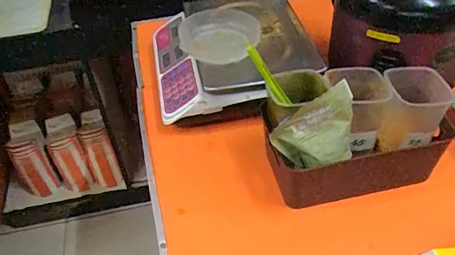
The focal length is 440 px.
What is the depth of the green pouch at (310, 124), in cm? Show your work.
Opposite edges: (344, 78), (344, 161)
Actual span ≈ 12.0 cm
Apparent span = 161 - 78 = 83 px
Depth = focal length · actual span / apparent span = 440 · 12.0 / 83 = 63.6 cm
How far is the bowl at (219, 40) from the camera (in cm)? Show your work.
Opposite edges: (178, 36), (260, 36)
Actual span ≈ 16.3 cm
Apparent span = 260 - 178 = 82 px
Depth = focal length · actual span / apparent span = 440 · 16.3 / 82 = 87.5 cm
